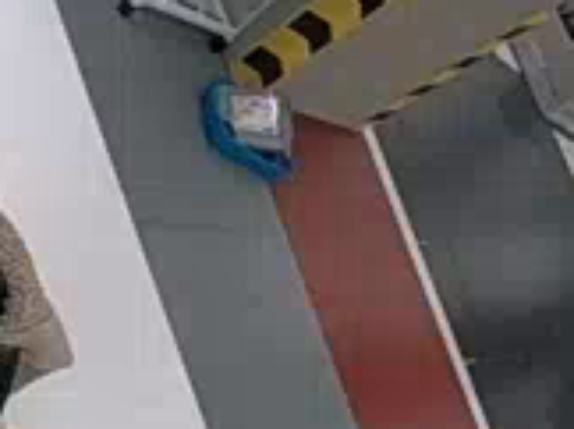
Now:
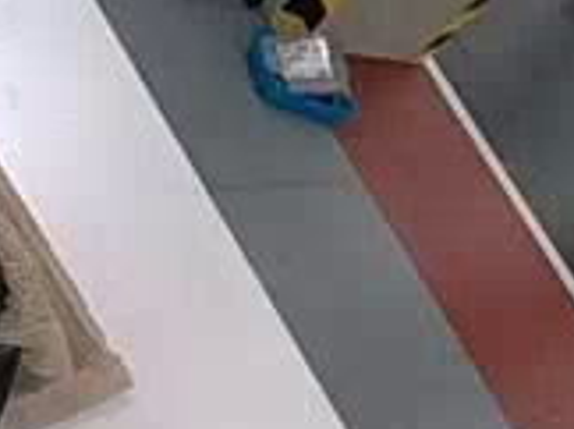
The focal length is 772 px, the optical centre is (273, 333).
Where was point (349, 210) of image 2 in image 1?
[269, 263]
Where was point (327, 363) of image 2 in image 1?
[224, 406]
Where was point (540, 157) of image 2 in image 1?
[451, 238]
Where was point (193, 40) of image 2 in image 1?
[153, 75]
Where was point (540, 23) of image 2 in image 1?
[474, 110]
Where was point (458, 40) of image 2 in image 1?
[399, 117]
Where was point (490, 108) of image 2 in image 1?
[415, 184]
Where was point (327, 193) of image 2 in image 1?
[253, 243]
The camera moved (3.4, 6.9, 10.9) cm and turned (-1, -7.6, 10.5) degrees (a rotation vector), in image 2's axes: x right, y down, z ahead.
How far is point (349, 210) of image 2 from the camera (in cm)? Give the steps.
Match in image 1: (269, 263)
Lens distortion: small
With the camera's turn undone = (269, 263) rotated by (1, 7.6, -10.5) degrees = (357, 241)
Shift in y = 241 − 210 = 31 px
Pixels from centre = 241 − 333 = -92 px
Depth = (focal length × move down − pixels from centre × move ahead) / shift = (772 × 6.9 − (-92) × 10.9) / 31 = (5326.8 − (-1002.8)) / 31 = 6329.6 / 31 = 204.2 cm
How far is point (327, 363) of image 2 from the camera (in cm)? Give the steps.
Match in image 1: (224, 406)
Lens distortion: small
With the camera's turn undone = (224, 406) rotated by (1, 7.6, -10.5) degrees = (339, 391)
Shift in y = 391 − 363 = 28 px
Pixels from centre = 391 − 333 = 58 px
Depth = (focal length × move down − pixels from centre × move ahead) / shift = (772 × 6.9 − 58 × 10.9) / 28 = (5326.8 − 632.2) / 28 = 4694.6 / 28 = 167.7 cm
